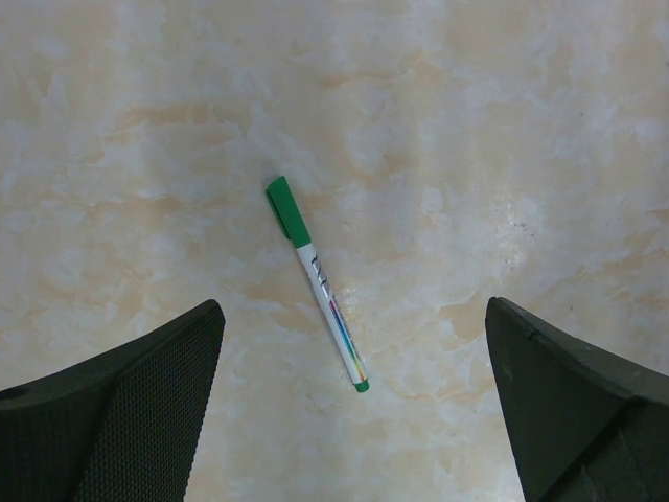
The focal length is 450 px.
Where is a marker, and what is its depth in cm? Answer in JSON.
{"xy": [286, 211], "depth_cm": 26.5}
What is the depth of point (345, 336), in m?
0.282
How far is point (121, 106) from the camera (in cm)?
25.4
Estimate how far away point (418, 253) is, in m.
0.283
